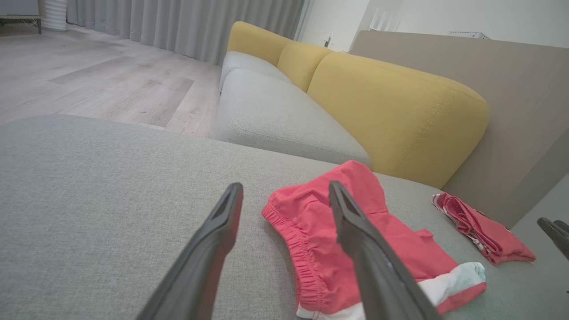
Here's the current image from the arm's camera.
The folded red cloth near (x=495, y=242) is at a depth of thirty-seven centimetres.
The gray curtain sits three hundred thirteen centimetres from the camera.
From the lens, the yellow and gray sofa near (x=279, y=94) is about one hundred ten centimetres away.
